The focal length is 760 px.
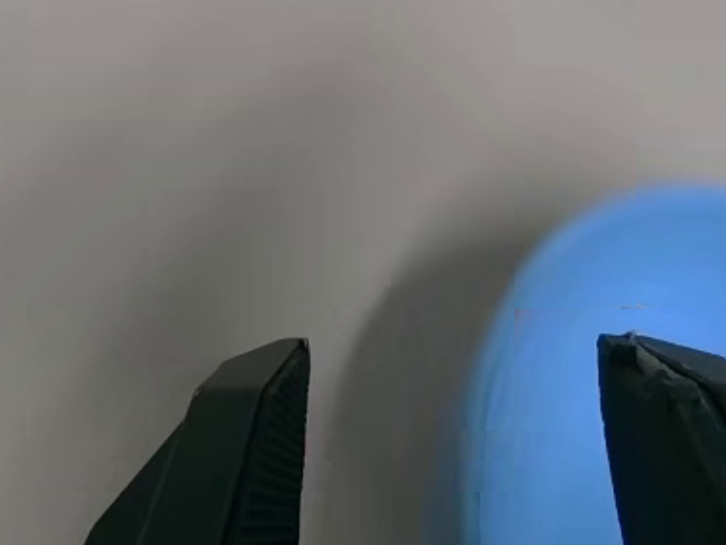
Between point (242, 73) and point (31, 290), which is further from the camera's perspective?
point (242, 73)

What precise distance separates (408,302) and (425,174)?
0.038 meters

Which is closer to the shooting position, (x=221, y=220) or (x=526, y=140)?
(x=221, y=220)

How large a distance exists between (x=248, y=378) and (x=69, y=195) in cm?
8.8

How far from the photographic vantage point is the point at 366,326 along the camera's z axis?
16.2 centimetres

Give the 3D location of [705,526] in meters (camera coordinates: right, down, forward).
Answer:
(0.031, 0.023, 0.066)

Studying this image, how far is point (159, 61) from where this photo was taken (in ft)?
0.576

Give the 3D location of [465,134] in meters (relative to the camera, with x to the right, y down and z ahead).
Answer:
(0.028, -0.037, 0.202)

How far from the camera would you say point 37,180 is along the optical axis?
15.1 cm

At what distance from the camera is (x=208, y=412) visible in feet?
0.248

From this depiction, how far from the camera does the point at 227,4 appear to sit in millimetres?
192

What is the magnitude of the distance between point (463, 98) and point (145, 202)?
0.096 m

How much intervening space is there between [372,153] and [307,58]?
0.031 meters

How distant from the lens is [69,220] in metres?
0.150

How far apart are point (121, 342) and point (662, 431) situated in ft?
0.329

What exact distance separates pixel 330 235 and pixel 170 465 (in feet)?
0.346

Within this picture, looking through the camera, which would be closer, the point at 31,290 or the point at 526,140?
the point at 31,290

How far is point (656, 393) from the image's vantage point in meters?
0.079

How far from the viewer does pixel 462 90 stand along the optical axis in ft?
0.689

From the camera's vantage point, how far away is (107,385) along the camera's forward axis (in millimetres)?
137

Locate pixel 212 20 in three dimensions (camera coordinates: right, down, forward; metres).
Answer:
(-0.037, -0.063, 0.188)
